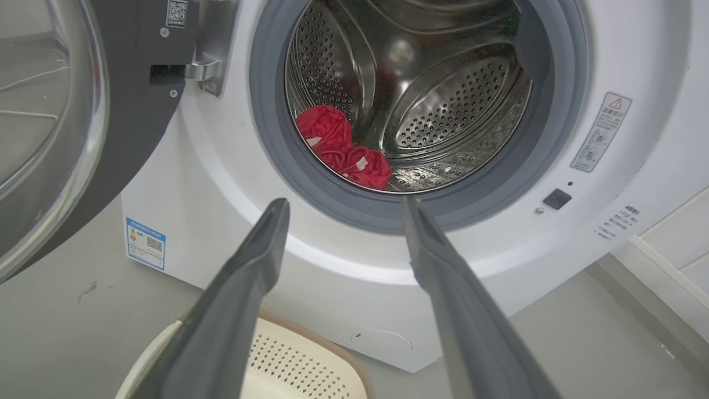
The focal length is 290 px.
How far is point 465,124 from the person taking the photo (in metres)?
0.696

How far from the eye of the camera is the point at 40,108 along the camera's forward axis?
0.189m

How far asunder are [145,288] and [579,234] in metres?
0.689

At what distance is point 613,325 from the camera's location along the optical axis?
1.111m

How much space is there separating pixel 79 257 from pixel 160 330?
0.209 m

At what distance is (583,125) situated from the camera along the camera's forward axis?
284mm

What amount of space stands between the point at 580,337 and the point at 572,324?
4.6 cm

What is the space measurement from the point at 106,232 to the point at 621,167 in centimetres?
82.5

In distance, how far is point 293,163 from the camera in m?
0.365

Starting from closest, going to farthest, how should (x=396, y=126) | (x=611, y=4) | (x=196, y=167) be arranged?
(x=611, y=4), (x=196, y=167), (x=396, y=126)

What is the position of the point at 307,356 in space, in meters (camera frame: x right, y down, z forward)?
(-0.075, 0.247, 0.459)

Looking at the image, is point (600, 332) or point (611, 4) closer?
point (611, 4)

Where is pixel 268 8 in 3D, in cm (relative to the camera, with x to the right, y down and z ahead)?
(-8.2, -18.2, 26.4)

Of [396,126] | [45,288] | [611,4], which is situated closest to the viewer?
[611,4]

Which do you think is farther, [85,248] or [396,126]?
[396,126]

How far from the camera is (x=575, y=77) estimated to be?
0.843ft

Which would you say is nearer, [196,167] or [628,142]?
[628,142]

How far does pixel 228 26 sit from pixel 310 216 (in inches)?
9.76

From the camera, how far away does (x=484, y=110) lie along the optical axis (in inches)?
26.56

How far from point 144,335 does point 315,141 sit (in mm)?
440

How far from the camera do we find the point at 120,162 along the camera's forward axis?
0.263m

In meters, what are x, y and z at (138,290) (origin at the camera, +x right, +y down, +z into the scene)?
(-0.396, 0.167, 0.516)

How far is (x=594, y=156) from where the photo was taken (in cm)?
30.0
